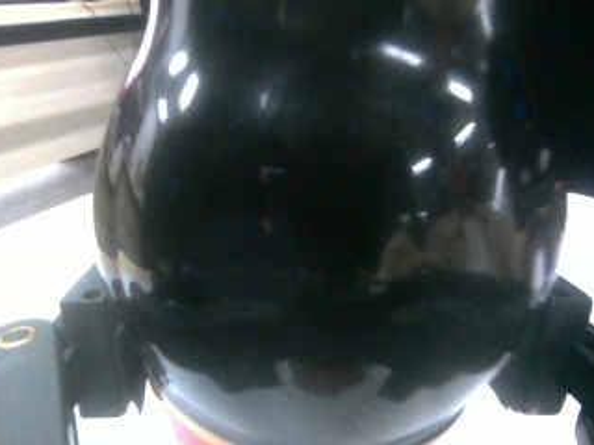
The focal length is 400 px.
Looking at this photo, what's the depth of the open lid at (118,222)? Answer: not in the image
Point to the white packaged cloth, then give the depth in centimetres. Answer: no white packaged cloth visible
From where this photo was taken, how far away is point (310,228)? Answer: 5.2 centimetres
